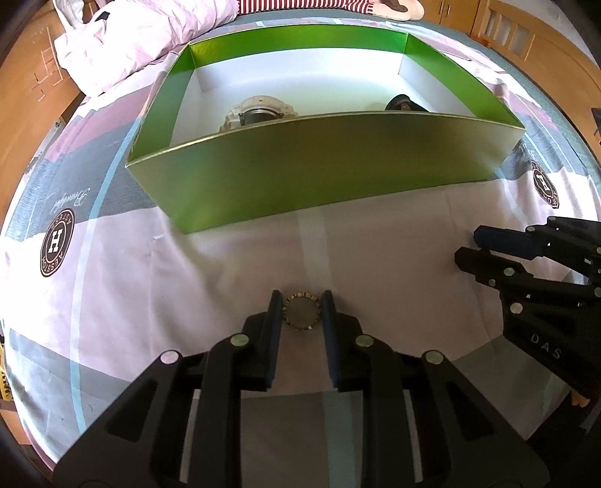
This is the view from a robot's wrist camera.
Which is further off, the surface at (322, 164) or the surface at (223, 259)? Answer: the surface at (223, 259)
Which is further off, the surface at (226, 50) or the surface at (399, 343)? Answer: the surface at (226, 50)
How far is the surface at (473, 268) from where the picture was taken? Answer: 11.3 centimetres
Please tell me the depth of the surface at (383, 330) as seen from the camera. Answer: 11.6 centimetres
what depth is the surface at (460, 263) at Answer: 12.7 centimetres
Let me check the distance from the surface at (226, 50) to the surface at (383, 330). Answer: 29.7 centimetres
